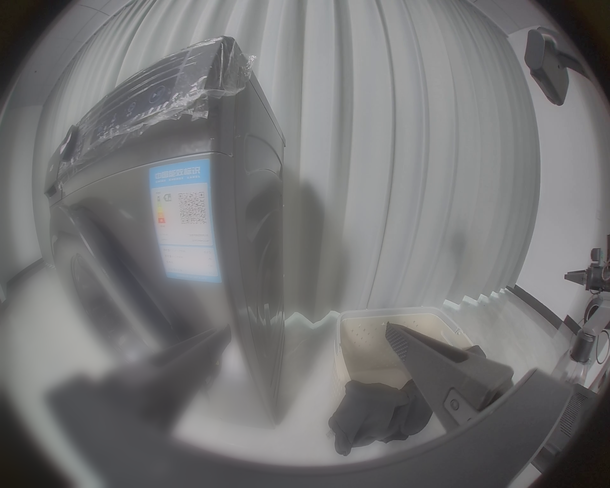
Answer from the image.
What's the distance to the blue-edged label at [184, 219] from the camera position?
4.8 inches
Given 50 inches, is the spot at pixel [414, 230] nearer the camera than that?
yep
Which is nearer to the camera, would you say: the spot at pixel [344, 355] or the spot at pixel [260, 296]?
the spot at pixel [260, 296]
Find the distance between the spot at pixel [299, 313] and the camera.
34.4 inches
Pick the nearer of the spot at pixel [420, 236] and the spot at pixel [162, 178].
the spot at pixel [162, 178]
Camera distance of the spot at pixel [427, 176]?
25.9 inches
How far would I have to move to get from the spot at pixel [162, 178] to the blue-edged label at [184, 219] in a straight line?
1.7 inches
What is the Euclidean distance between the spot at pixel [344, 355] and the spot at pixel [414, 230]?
23.4 inches
